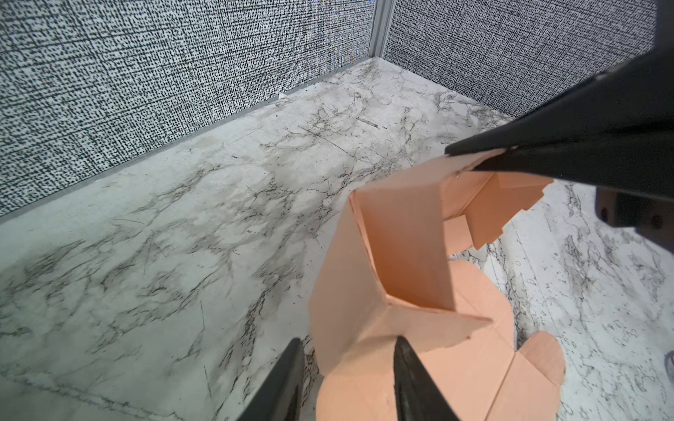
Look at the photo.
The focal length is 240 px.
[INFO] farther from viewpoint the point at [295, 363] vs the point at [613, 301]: The point at [613, 301]
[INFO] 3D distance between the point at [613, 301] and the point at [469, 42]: 560 mm
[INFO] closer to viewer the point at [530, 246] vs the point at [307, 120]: The point at [530, 246]
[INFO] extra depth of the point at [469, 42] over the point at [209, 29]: 240 mm
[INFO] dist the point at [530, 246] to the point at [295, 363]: 336 mm
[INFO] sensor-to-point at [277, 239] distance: 247 mm
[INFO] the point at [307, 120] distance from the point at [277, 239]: 224 mm
